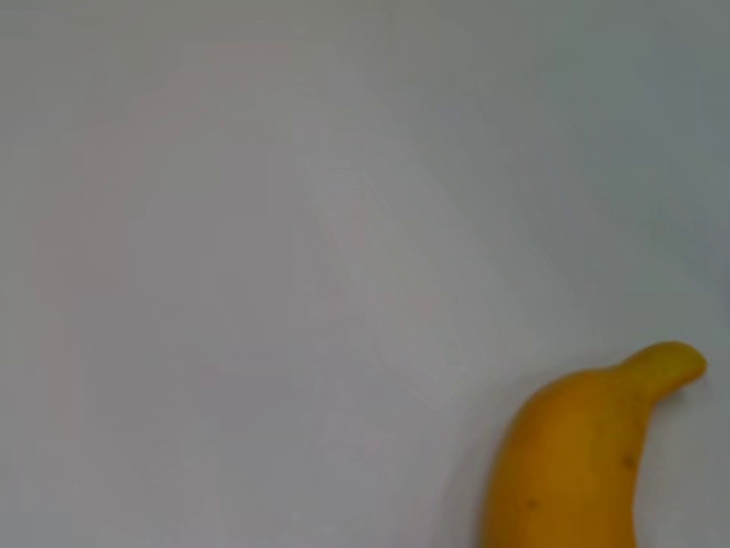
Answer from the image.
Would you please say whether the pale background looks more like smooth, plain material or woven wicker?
It looks like a smooth, plain material rather than woven wicker.
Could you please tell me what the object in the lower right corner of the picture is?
It looks like a yellow banana, partly cut off by the bottom edge.
how far between the spot at pixel (383, 175) and the spot at pixel (35, 45)
Report lengths in centimetres. A rough figure will do.
18
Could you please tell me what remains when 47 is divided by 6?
The remainder is 5, since 6 times 7 is 42.
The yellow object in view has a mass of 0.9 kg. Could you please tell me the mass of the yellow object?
0.9 kg
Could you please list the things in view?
A banana on a plain grey surface
